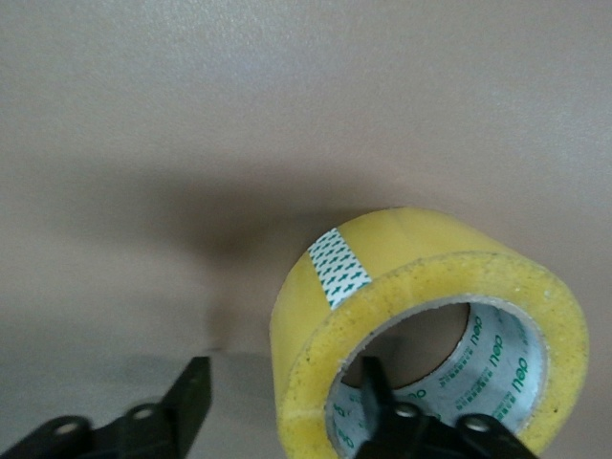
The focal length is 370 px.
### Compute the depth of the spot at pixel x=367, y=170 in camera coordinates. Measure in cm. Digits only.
14.0

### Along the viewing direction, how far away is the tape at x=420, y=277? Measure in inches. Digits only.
4.3

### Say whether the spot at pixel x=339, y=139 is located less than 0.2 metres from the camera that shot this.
yep

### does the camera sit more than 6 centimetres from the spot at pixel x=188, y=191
yep

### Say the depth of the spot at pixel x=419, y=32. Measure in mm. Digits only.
126

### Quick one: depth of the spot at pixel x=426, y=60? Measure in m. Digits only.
0.129

